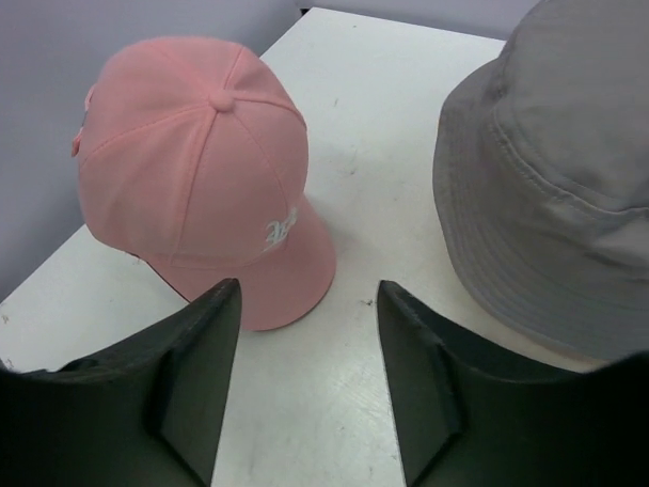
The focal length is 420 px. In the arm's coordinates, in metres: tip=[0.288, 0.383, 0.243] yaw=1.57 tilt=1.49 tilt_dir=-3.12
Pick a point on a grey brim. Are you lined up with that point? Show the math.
Grey brim: at (522, 297)
Spot straight below the gripper: (388, 419)
Offset right in the picture ~ 0.105 m
Offset up in the picture ~ 0.052 m
Picture right, in the arm's axes = (cos(yaw), sin(yaw)) = (cos(1.57), sin(1.57)) = (0.001, 1.000)
Picture up, in the arm's axes = (-sin(yaw), cos(yaw)) = (-1.000, 0.001)
Move = offset right * picture right + offset up * picture up = 0.105 * (0.001, 1.000) + 0.052 * (-1.000, 0.001) = (-0.052, 0.105) m
New position = tip + move = (0.288, 0.383) + (-0.052, 0.105) = (0.236, 0.488) m
Length of the move = sqrt((-0.052)**2 + 0.105**2) = 0.117 m
Lined up (within 0.02 m)? 0.117 >= 0.02, so no
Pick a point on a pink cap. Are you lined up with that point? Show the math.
Pink cap: at (190, 145)
Spot straight below the gripper: (388, 419)
Offset right in the picture ~ -0.082 m
Offset up in the picture ~ 0.122 m
Picture right, in the arm's axes = (cos(yaw), sin(yaw)) = (cos(1.57), sin(1.57)) = (0.001, 1.000)
Picture up, in the arm's axes = (-sin(yaw), cos(yaw)) = (-1.000, 0.001)
Move = offset right * picture right + offset up * picture up = -0.082 * (0.001, 1.000) + 0.122 * (-1.000, 0.001) = (-0.122, -0.082) m
New position = tip + move = (0.288, 0.383) + (-0.122, -0.082) = (0.166, 0.301) m
Length of the move = sqrt((-0.122)**2 + (-0.082)**2) = 0.147 m
Lined up (within 0.02 m)? 0.147 >= 0.02, so no
